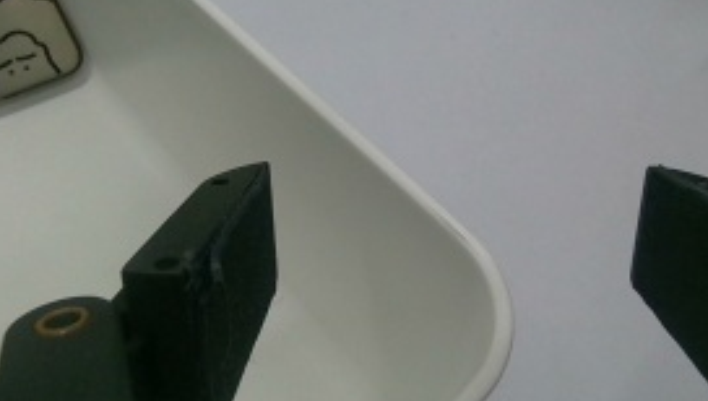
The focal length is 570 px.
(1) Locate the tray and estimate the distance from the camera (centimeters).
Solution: (438, 235), 10.8 centimetres
